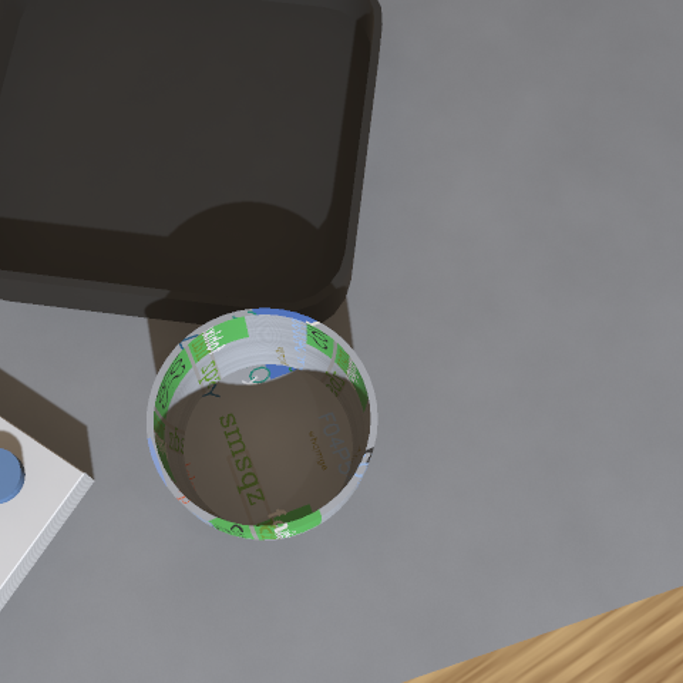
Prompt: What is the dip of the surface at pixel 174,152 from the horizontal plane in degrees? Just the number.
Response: 0

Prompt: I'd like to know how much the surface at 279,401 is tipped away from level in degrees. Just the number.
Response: 0

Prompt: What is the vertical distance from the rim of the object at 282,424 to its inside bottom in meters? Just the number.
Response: 0.050

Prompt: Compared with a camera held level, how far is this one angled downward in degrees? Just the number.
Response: 71

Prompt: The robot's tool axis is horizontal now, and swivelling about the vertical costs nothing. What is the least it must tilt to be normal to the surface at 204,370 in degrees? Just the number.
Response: 8

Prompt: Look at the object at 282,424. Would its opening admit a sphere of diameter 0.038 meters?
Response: yes

